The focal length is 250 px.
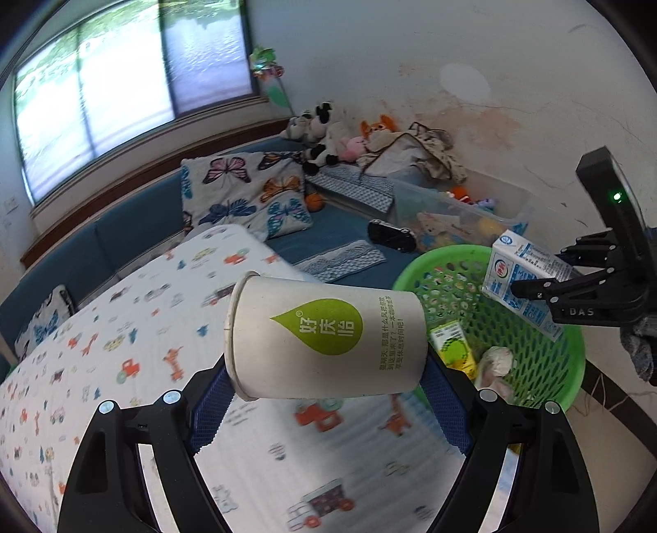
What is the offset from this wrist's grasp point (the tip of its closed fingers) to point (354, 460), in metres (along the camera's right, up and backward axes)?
(0.021, -0.106, -0.028)

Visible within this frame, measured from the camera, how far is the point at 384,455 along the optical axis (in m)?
0.158

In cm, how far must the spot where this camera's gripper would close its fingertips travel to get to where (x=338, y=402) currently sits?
10.0

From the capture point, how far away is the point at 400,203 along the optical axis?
2.544 ft

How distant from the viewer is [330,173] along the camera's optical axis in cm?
112.0

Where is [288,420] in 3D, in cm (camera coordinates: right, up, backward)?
(-3.4, -12.2, -19.1)

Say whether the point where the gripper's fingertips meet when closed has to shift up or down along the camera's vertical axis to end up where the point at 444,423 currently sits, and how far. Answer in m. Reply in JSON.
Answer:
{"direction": "down", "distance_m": 0.019}

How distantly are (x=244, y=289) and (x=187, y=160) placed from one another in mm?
1154

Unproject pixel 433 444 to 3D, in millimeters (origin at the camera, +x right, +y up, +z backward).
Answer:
(84, -131, -157)

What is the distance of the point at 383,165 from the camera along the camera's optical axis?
2.934 ft

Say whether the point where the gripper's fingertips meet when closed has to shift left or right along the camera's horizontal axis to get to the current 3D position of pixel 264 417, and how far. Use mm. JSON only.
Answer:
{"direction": "left", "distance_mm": 56}

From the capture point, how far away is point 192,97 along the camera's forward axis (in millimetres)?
1304

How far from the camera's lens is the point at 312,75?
1.075m

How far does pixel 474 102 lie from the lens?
590 mm

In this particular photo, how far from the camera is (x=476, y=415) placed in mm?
63

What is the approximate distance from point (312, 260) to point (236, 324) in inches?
31.04

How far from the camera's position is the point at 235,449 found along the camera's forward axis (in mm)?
170

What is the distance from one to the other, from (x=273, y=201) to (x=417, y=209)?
61.9cm

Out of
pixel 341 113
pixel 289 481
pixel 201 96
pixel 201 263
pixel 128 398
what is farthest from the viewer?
pixel 201 96

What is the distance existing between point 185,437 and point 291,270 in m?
0.299

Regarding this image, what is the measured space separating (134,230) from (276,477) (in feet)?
3.891

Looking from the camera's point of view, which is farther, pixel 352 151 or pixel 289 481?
pixel 352 151

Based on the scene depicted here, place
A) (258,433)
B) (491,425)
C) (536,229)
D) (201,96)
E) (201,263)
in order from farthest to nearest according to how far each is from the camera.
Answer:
(201,96) > (536,229) > (201,263) > (258,433) > (491,425)

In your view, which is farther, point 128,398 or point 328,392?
point 128,398

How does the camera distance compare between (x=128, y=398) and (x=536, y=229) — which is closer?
(x=128, y=398)

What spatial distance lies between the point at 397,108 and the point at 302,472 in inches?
45.57

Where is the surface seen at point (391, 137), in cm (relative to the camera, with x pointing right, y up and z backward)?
(25.4, 56.3, -87.4)
